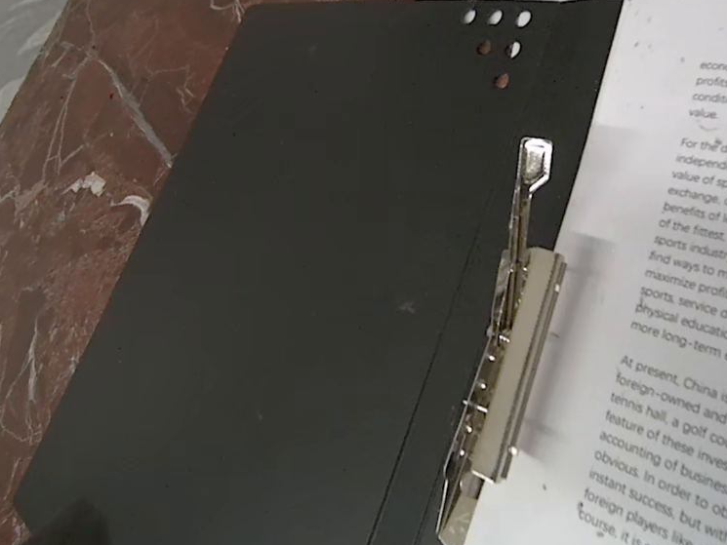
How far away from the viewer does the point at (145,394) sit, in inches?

approximately 14.5 in

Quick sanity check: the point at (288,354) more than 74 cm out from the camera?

no

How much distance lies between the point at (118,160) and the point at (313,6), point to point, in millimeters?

approximately 180 mm

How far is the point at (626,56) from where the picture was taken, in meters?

approximately 0.233 m

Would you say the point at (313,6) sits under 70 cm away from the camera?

yes

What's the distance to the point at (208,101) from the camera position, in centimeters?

approximately 42.1 cm

